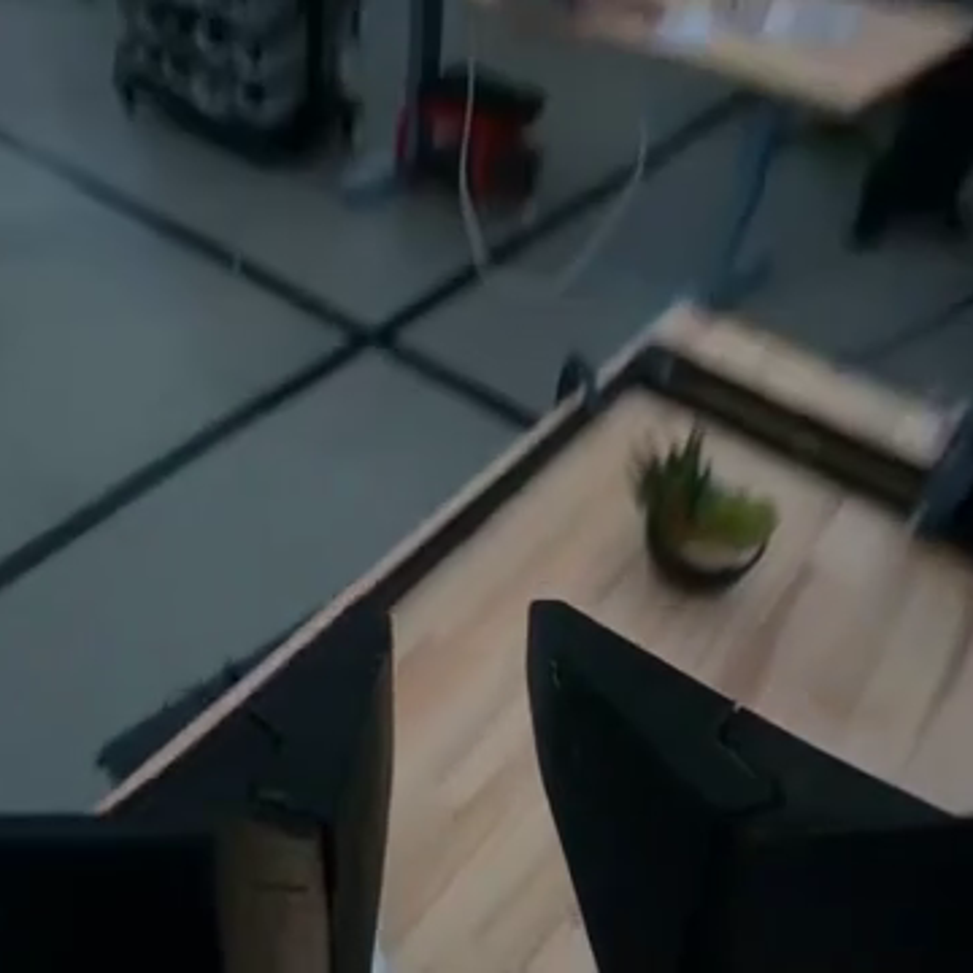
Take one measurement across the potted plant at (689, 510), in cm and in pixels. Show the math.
Real size ≈ 12.9 cm
Endpoints: (639, 457), (747, 570)
Size in the image = √((747 - 639)² + (570 - 457)²) = 156 px
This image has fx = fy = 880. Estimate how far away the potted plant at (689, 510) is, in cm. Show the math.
Distance from the camera = focal length × real size / size in the image = 880 × 12.9 / 156 = 72.8 cm
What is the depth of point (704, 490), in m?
0.747
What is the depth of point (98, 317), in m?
2.548
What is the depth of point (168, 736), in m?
1.011
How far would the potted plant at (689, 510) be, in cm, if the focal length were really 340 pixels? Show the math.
Distance from the camera = focal length × real size / size in the image = 340 × 12.9 / 156 = 28.1 cm
